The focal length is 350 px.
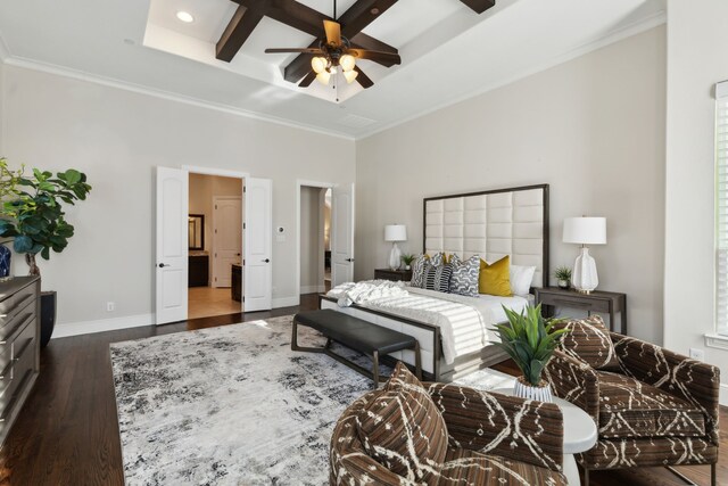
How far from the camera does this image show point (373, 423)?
1044 mm

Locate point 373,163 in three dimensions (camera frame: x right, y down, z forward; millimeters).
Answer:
(193, -1587, 6926)

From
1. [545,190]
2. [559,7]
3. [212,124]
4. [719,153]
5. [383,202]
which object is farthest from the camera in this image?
[383,202]

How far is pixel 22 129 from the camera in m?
4.23

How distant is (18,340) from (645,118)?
18.8 ft

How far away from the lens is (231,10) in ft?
12.1

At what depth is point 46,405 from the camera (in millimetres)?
2652

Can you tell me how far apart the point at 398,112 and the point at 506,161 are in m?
2.10

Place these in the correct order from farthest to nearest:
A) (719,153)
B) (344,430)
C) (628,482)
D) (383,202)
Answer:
(383,202), (719,153), (628,482), (344,430)

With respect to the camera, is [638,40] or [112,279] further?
[112,279]

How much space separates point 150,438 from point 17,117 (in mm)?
4438

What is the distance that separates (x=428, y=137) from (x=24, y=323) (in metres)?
5.34

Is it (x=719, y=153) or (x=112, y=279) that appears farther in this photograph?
(x=112, y=279)

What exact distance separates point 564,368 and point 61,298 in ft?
18.4

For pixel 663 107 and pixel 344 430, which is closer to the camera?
pixel 344 430

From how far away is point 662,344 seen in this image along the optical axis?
314 cm

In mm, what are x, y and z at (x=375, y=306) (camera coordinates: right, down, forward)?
(124, 662, 3613)

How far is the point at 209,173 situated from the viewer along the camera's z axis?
562 centimetres

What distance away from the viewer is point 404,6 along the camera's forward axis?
359 centimetres

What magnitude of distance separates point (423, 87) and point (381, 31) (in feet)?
3.53

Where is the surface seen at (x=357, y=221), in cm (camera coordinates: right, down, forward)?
(-13, -46, 742)

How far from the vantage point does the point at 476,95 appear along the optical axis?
495cm

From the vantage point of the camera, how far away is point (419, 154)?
19.3 ft
